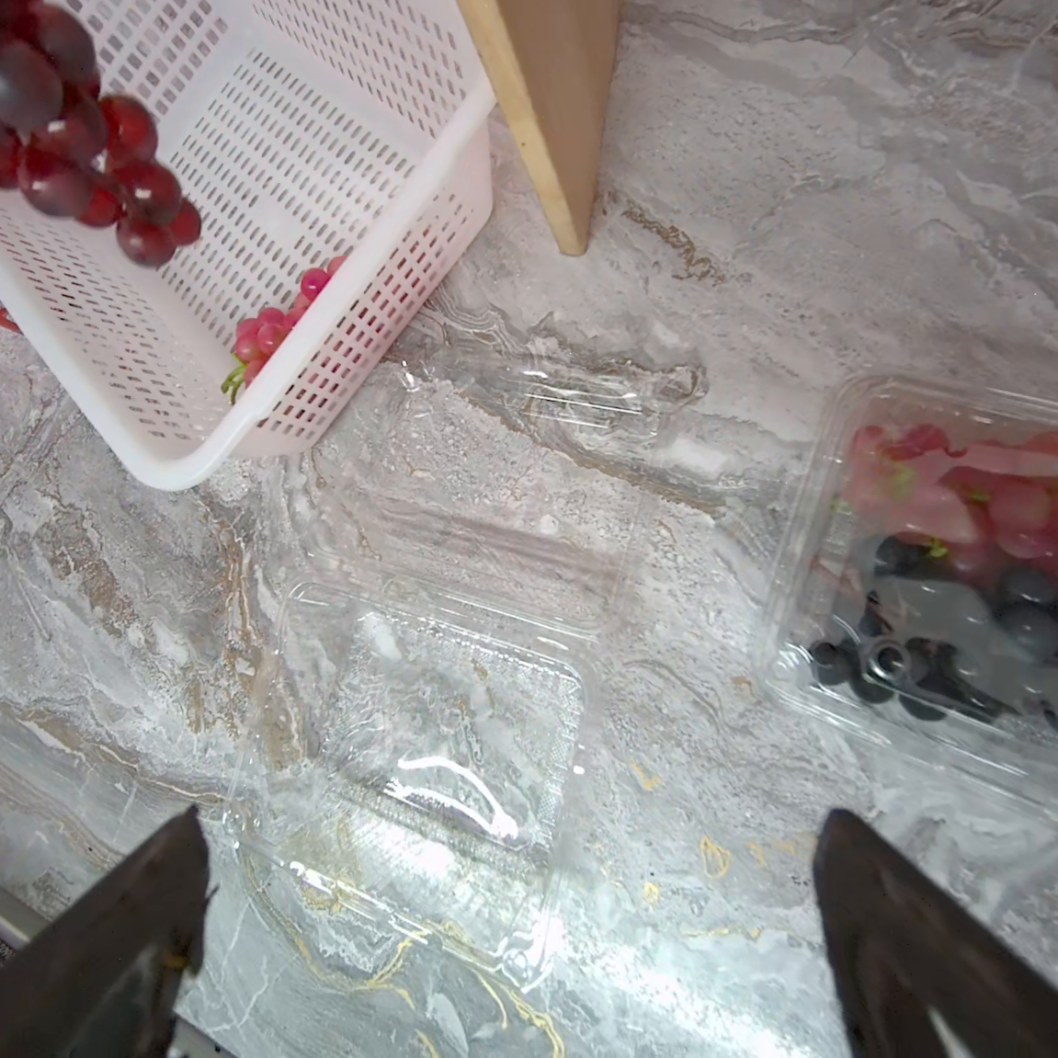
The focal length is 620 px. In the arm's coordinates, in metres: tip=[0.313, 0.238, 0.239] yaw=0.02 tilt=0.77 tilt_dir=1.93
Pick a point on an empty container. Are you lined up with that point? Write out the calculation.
Empty container: at (437, 701)
Going straight down, the gripper lands at: (644, 723)
Offset right in the image ≈ -0.112 m
Offset up in the image ≈ 0.007 m
Image right, in the arm's axes = (cos(yaw), sin(yaw)) = (cos(0.02), sin(0.02)) = (1.000, 0.020)
Image up, in the arm's axes = (-sin(yaw), cos(yaw)) = (-0.020, 1.000)
Move = offset right · image right + offset up · image up = -0.112 · (1.000, 0.020) + 0.007 · (-0.020, 1.000) = (-0.112, 0.005) m
Target = tip + move = (0.313, 0.238) + (-0.112, 0.005) = (0.201, 0.243) m
Length of the move = √((-0.112)² + 0.005²) = 0.112 m
Lined up (within 0.02 m)? 0.112 ≥ 0.02, so no
